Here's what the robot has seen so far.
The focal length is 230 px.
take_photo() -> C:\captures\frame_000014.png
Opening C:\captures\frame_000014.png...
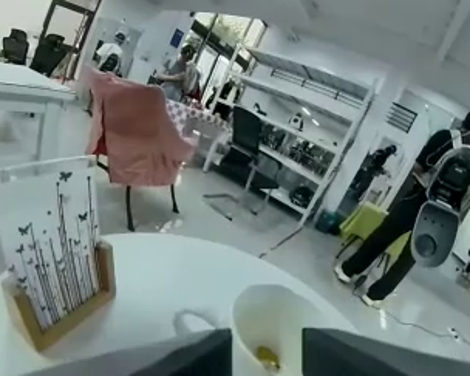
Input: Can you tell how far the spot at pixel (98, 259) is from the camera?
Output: The camera is 21 cm from the spot at pixel (98, 259).
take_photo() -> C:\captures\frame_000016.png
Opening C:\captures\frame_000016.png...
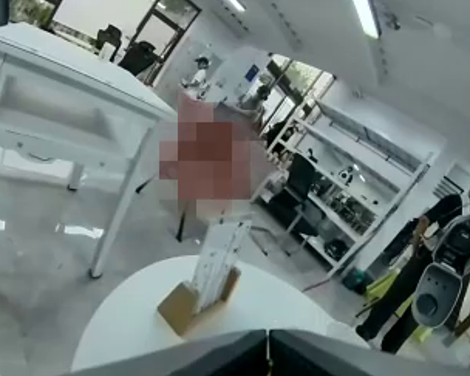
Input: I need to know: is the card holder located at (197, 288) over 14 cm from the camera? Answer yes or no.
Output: Yes.
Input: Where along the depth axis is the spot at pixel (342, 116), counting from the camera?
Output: Its depth is about 302 cm.
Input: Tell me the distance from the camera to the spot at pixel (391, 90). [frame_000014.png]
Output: I'd estimate 254 cm.
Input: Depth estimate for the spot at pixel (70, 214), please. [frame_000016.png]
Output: It's roughly 114 cm from the lens.
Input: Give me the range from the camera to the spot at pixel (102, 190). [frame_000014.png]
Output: Somewhere near 166 cm.
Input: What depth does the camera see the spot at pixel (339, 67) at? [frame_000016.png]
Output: I'd say 360 cm.
